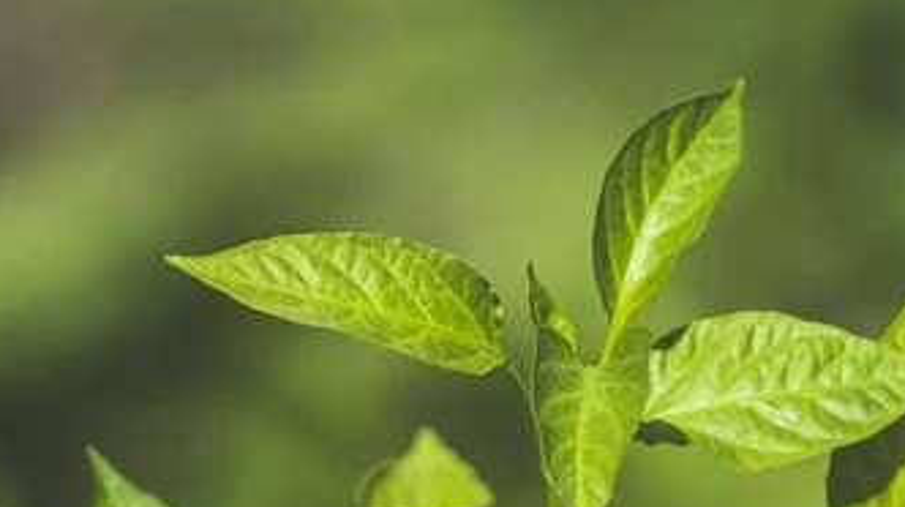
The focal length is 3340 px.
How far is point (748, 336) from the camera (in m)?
0.514
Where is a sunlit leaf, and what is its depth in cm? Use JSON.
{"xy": [366, 293], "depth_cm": 51.3}
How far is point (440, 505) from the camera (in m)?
0.586
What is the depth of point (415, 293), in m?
0.516
